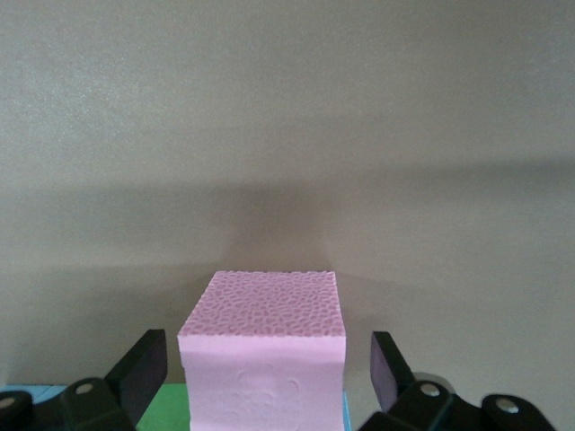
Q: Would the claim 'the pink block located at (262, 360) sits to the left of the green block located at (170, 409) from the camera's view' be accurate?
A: no
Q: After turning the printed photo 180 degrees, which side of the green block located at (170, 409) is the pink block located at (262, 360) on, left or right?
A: left
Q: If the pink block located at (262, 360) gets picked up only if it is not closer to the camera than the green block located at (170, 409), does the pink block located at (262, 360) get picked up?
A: no
